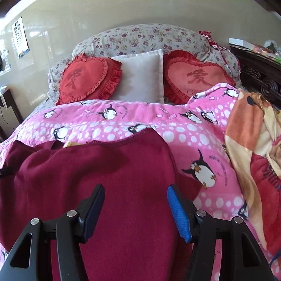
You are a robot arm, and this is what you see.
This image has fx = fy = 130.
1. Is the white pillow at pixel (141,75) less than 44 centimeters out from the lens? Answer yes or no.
no
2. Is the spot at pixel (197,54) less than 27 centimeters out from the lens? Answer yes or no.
no
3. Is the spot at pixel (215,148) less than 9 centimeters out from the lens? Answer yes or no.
no
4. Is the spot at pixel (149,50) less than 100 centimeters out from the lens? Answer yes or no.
yes
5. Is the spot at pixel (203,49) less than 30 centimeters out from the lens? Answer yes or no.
no
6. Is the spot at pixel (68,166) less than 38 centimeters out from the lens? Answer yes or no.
yes
